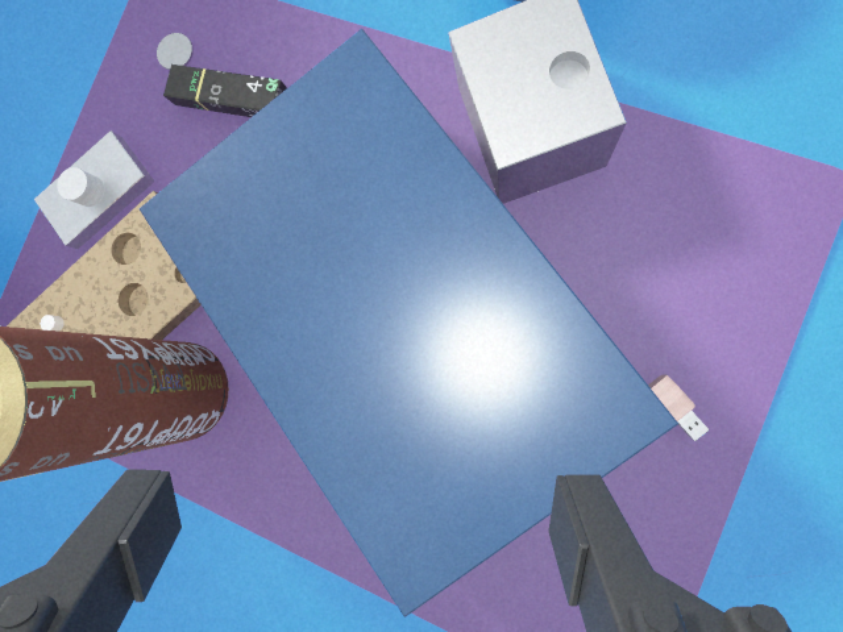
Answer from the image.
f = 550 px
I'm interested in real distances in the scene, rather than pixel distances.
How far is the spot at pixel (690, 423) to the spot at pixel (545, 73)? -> 16.8 cm
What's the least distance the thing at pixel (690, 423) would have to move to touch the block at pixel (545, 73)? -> 10.6 cm
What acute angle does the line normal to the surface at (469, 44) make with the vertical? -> 0°
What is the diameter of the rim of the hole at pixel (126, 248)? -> 1.8 cm
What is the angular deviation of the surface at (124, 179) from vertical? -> 89°
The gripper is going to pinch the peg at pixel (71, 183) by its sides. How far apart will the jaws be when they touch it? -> 1.8 cm
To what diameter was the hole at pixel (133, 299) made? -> 1.8 cm
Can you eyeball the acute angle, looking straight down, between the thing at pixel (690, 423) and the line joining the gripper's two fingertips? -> 50°
